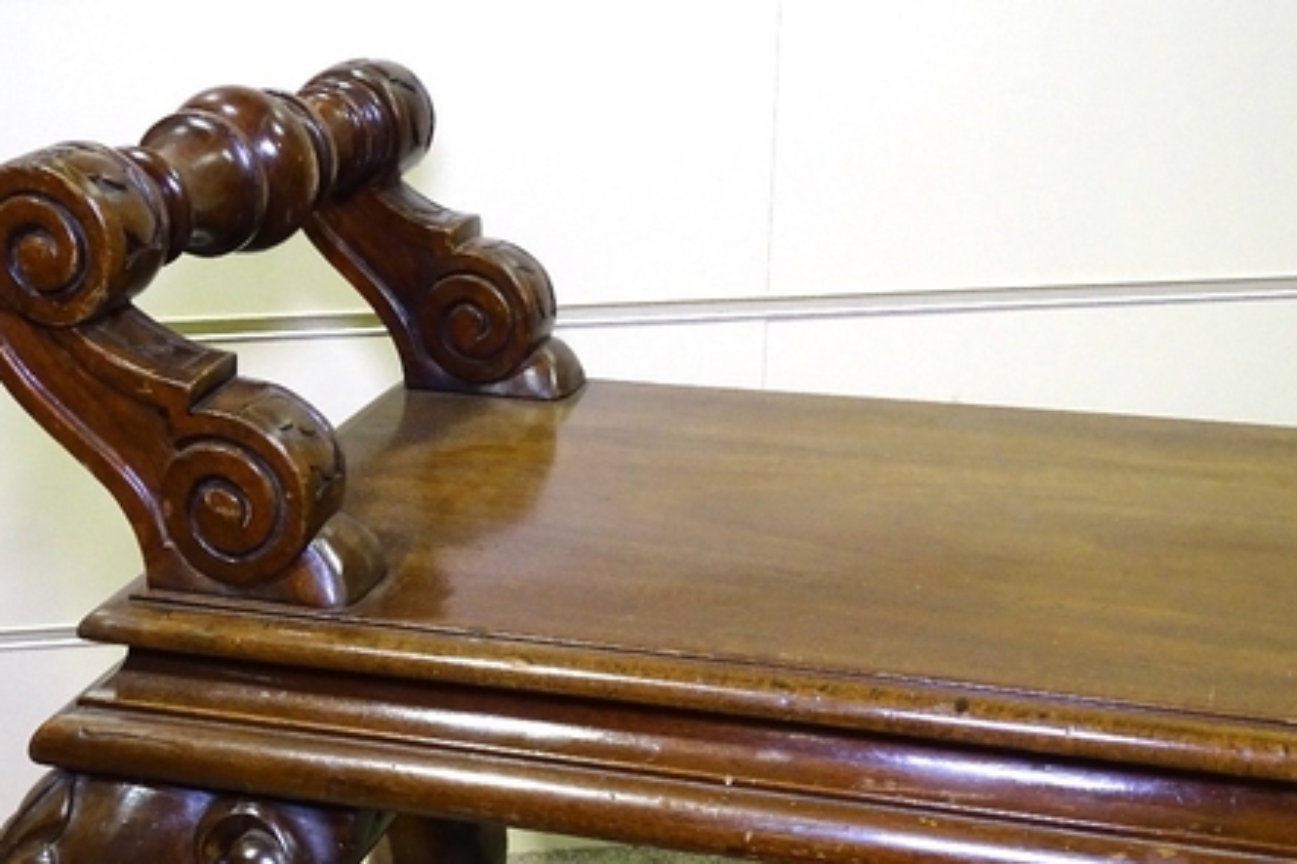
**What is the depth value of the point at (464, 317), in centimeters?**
178.5 cm

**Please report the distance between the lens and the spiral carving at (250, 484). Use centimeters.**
140.7 cm

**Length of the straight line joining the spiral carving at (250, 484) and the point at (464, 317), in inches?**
16.2 in

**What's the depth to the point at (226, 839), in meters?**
1.446 m

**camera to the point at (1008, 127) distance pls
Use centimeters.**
194.6 cm

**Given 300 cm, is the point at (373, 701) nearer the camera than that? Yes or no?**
yes

